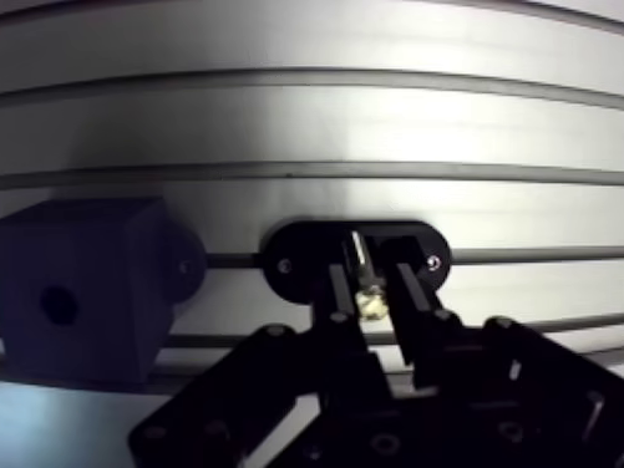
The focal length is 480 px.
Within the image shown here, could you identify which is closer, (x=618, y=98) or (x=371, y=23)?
(x=371, y=23)

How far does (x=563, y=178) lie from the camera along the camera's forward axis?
0.270 metres

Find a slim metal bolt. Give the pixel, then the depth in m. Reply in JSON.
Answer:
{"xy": [361, 264], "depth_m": 0.189}

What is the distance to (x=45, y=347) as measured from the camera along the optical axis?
0.195m

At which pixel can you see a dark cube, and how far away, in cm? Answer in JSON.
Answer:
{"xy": [96, 268], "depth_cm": 18.8}

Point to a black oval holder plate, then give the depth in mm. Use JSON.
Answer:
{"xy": [302, 258], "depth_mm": 252}

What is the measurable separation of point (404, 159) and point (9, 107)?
0.230 m

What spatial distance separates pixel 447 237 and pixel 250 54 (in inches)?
5.84

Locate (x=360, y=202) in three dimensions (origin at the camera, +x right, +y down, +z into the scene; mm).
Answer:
(26, -17, 259)

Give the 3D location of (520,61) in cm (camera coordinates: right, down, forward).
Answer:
(12.2, -10.0, 24.6)

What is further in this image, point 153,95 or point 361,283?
point 153,95

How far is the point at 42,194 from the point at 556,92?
314mm

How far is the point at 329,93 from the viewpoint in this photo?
245mm

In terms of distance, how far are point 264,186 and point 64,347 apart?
132 millimetres

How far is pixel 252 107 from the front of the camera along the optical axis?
24.4cm

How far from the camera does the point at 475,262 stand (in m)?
0.276

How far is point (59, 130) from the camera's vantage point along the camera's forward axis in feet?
0.782

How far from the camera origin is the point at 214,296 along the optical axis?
267 mm

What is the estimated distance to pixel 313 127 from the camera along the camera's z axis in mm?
249

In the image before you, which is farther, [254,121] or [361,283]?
[254,121]
